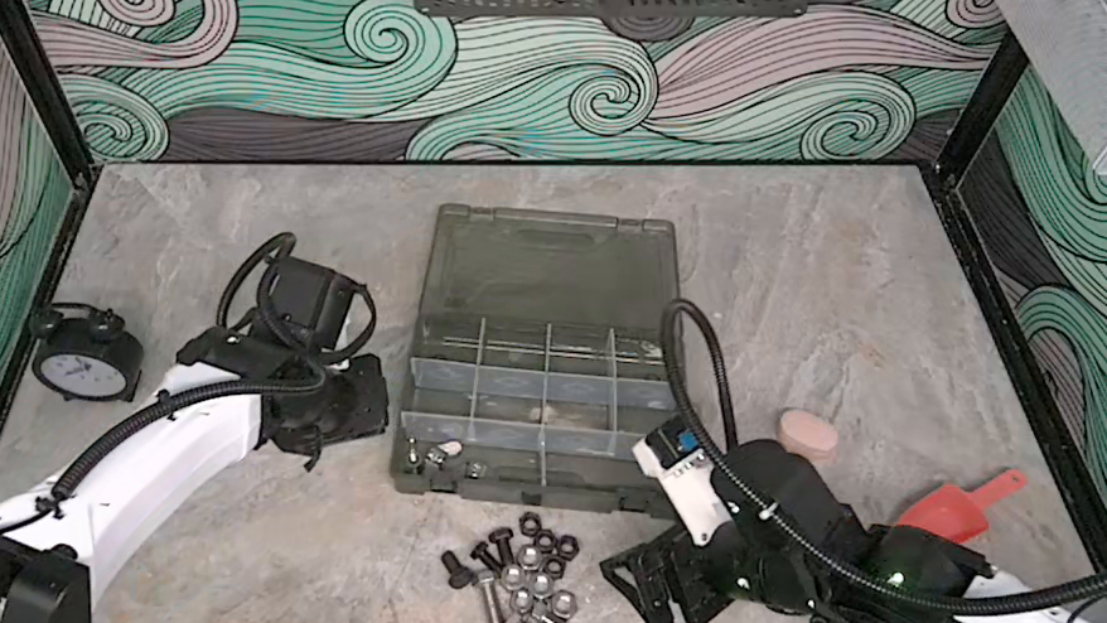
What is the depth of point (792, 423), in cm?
97.5
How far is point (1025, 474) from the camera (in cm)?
94.7
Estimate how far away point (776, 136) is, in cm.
124.6
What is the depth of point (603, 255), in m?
1.158
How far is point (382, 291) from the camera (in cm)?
110.6
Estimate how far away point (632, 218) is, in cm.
117.1
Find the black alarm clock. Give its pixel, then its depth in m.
(86, 353), 0.938 m
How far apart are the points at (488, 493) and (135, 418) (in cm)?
46.1
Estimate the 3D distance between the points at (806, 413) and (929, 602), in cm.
45.2
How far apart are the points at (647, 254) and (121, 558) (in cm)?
79.0
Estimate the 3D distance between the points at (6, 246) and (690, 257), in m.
0.830
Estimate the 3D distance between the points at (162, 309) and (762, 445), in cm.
72.6
